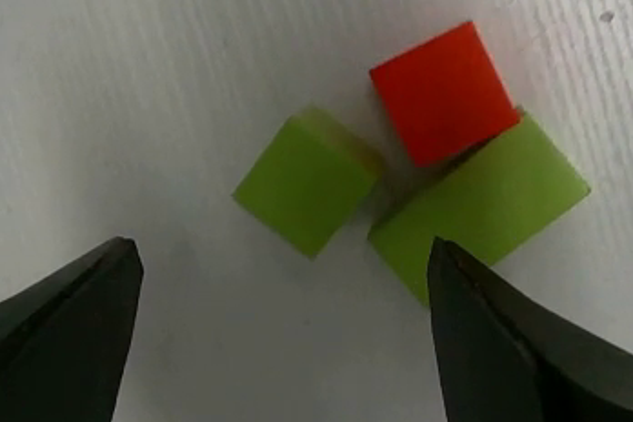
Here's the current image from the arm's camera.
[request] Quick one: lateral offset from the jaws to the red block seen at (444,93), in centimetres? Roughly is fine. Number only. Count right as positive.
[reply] 3
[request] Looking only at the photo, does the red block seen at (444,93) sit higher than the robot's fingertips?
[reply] yes
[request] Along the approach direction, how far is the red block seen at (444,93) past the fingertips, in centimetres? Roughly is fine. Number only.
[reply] 3
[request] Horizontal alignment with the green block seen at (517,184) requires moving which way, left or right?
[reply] right
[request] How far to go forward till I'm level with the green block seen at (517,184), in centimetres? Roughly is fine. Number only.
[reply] 2
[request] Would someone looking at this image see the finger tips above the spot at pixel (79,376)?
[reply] yes
